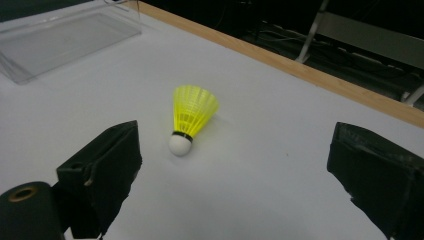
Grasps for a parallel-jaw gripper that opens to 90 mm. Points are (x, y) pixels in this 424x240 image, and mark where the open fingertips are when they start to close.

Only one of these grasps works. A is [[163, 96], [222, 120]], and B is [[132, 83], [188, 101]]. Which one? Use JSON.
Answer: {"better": "A", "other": "finger_hits_object"}

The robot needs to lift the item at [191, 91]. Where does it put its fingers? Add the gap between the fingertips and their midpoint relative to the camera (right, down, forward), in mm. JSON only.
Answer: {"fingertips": [[165, 96], [214, 123]], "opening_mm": 79, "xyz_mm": [-30, -14, 283]}

